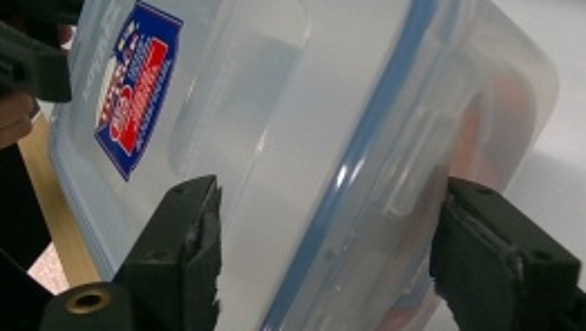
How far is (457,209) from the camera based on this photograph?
0.293 ft

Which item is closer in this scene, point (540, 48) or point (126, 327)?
point (126, 327)

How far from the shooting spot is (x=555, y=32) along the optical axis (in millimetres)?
177

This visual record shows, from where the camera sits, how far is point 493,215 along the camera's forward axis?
0.08 metres

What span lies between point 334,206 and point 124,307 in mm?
37

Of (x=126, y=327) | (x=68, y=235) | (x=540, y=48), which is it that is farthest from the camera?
(x=68, y=235)

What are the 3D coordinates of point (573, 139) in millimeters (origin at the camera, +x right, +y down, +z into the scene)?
(89, -8, 155)

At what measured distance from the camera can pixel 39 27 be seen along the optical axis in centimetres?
27.7

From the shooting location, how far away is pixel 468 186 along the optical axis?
94 mm

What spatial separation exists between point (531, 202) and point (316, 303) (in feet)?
0.32

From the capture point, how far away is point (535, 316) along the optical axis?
6.9 centimetres

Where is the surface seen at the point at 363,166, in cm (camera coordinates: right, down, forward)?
(1.2, 0.0, 8.2)

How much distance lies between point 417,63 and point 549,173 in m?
0.10

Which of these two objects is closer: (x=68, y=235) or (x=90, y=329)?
(x=90, y=329)

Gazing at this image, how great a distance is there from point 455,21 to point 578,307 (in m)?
0.05

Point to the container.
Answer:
(260, 65)

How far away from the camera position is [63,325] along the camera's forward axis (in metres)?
0.06

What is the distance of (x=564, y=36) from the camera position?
174 mm
